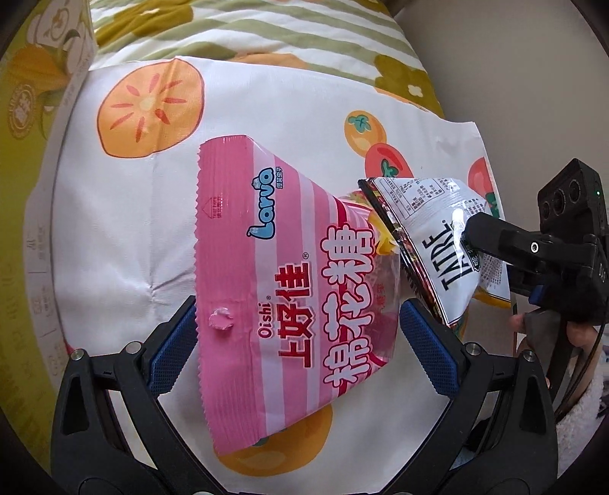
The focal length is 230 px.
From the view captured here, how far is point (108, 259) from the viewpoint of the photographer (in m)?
0.092

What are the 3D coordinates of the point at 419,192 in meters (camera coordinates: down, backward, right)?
(-0.023, -0.118, 0.064)

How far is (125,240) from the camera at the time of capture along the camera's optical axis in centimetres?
9.8

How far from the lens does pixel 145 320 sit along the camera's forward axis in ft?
0.316

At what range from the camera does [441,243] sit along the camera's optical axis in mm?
101

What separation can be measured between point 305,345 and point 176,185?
0.102 meters

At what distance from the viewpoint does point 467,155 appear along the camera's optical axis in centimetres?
23.1

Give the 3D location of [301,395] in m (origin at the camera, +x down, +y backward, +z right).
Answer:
(0.057, -0.068, -0.001)

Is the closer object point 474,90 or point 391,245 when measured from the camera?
point 391,245

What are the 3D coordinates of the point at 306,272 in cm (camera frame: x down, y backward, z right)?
(1.2, -7.5, 0.1)

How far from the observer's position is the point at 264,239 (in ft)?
0.232

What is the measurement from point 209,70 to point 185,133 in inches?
2.30

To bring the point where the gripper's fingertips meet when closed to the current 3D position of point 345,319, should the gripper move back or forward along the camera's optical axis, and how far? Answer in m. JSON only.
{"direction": "back", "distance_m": 0.052}

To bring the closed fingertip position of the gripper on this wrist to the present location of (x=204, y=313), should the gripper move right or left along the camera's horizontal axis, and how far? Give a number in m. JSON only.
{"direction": "left", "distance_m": 0.030}

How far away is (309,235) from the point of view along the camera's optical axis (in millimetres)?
76

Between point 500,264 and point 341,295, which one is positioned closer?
point 341,295

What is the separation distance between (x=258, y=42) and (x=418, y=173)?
418 millimetres

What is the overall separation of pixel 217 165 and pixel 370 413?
198 mm

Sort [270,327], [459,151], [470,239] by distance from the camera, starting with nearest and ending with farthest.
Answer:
[270,327]
[470,239]
[459,151]

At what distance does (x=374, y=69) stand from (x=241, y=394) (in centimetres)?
63.9

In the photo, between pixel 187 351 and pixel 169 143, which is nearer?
pixel 187 351

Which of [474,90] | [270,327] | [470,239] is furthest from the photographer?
[474,90]

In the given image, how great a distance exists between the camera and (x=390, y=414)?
0.149m

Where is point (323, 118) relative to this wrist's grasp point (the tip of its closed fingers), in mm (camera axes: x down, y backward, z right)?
(-120, -29, 15)

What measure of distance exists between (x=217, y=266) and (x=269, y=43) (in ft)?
1.649

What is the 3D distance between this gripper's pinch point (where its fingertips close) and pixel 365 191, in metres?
0.069

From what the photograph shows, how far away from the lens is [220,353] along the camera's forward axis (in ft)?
0.205
